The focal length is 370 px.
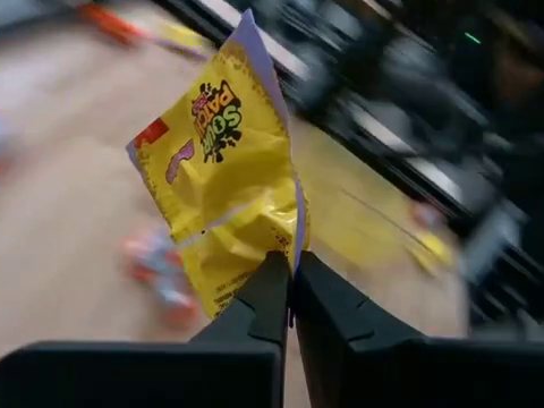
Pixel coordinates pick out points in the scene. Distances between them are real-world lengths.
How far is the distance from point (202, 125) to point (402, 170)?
0.651m

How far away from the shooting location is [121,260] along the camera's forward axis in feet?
1.141

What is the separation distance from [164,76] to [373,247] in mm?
403

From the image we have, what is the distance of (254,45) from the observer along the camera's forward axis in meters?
0.117

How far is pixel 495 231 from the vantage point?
0.656 m

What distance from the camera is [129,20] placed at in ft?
1.871

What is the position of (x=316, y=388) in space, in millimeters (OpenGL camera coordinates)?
(10, -40, -79)

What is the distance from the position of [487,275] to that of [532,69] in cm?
60.0

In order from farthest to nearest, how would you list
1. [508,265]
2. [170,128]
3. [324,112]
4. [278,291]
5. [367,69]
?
[508,265] → [324,112] → [367,69] → [170,128] → [278,291]

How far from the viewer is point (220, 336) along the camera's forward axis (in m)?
0.060

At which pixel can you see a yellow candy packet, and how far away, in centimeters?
(222,181), 12.2 centimeters

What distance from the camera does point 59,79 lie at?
431 mm

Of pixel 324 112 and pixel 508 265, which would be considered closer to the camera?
pixel 324 112

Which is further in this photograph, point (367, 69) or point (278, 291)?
point (367, 69)

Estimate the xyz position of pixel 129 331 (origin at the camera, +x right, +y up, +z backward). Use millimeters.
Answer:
(-125, -112, -315)

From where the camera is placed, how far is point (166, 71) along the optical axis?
0.545m

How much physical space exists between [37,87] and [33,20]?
0.363 ft

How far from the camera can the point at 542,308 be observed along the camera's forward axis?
29.52 inches
